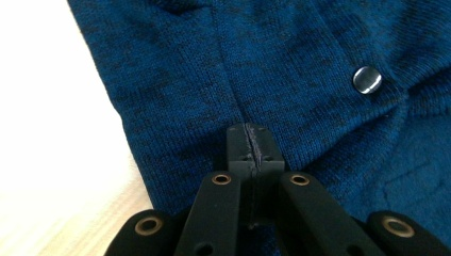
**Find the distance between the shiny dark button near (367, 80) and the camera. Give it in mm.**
127 mm

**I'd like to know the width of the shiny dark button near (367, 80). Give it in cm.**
1.5 cm

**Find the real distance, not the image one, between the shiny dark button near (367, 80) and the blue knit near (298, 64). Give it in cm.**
4.0 cm

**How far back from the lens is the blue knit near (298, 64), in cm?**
12.4 cm

